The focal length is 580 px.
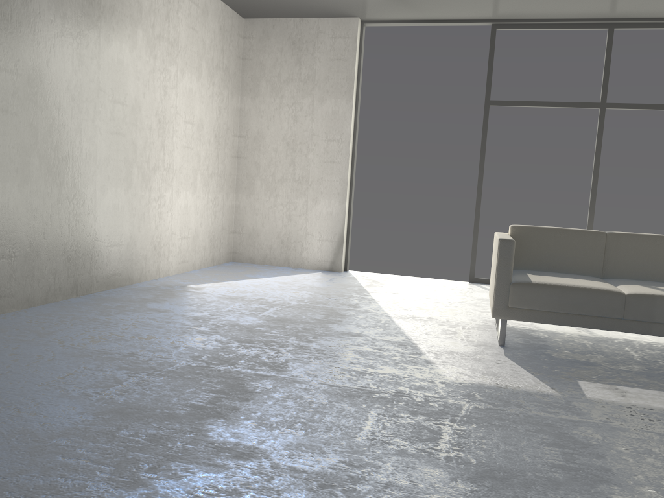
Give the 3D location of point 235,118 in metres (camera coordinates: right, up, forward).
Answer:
(-0.99, 1.33, 5.87)

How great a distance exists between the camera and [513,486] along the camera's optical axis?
159 cm

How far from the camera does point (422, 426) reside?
1966 mm

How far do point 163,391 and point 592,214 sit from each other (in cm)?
450

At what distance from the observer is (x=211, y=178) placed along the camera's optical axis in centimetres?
545

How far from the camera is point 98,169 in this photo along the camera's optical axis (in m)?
3.84

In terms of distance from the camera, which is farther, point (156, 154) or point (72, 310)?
point (156, 154)

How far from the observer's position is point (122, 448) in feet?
5.44

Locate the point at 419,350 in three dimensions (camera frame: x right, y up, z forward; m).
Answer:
(0.45, -0.52, 2.96)

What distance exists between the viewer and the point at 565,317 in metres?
3.06

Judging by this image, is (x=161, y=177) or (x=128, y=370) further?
(x=161, y=177)

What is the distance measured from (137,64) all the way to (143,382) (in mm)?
2770

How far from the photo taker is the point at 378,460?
1.69 meters

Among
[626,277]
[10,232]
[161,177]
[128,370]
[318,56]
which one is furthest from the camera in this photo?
[318,56]

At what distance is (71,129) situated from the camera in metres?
3.55

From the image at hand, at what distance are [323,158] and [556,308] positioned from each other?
10.6 feet

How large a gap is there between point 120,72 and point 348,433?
3172 millimetres

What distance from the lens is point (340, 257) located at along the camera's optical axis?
579 centimetres

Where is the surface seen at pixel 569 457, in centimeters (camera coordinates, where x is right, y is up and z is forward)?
(74, -65, 179)

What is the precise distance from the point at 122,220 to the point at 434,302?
2.39 metres

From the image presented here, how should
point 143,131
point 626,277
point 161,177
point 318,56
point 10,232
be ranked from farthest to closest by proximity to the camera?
point 318,56 → point 161,177 → point 143,131 → point 626,277 → point 10,232

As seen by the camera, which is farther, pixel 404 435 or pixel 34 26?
pixel 34 26

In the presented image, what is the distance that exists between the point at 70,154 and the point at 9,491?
261cm
